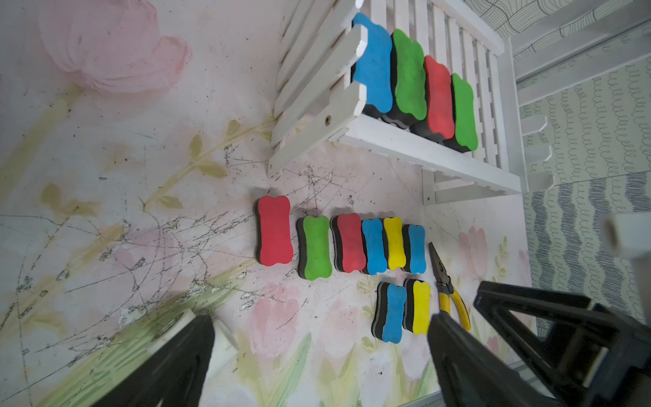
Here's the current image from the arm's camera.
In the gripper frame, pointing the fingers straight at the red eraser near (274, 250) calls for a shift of 50 mm to the left and 71 mm down.
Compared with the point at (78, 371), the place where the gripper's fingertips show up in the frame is higher.
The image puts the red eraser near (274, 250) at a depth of 248 mm.
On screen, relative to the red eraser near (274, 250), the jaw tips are lower.
